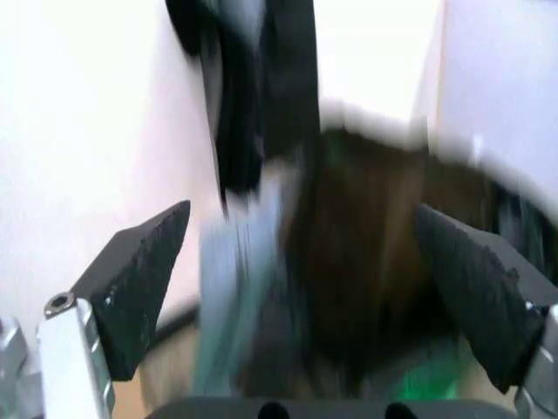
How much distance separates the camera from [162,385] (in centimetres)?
53.7

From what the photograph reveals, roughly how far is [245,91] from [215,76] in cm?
5.0

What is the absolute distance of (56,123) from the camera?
1.392 ft

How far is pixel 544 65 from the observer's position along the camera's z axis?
576 millimetres

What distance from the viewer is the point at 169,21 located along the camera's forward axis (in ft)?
1.498

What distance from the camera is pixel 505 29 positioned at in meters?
0.618

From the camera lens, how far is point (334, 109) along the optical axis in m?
0.654

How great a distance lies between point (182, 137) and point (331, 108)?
0.334m

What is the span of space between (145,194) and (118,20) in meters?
0.213

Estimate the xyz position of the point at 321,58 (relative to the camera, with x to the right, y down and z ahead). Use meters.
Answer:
(0.090, -0.242, 0.598)

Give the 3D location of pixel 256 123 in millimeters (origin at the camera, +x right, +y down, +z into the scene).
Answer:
(-39, -116, 497)

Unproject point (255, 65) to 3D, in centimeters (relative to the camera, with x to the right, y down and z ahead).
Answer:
(-3.8, -17.4, 45.1)

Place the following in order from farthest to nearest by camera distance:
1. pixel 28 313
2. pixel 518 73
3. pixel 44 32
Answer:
pixel 518 73, pixel 28 313, pixel 44 32

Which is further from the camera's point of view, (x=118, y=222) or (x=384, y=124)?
(x=384, y=124)

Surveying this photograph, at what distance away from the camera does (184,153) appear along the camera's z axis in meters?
0.524

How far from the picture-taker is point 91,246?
496mm

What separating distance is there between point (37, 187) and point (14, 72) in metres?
0.127

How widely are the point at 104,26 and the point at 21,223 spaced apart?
10.43 inches

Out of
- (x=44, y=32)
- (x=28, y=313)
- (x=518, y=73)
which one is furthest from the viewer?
(x=518, y=73)

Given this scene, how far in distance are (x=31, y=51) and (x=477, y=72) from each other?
35.14 inches

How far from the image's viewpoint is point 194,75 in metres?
0.497

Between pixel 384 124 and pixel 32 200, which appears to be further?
pixel 384 124

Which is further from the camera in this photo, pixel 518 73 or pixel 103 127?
pixel 518 73
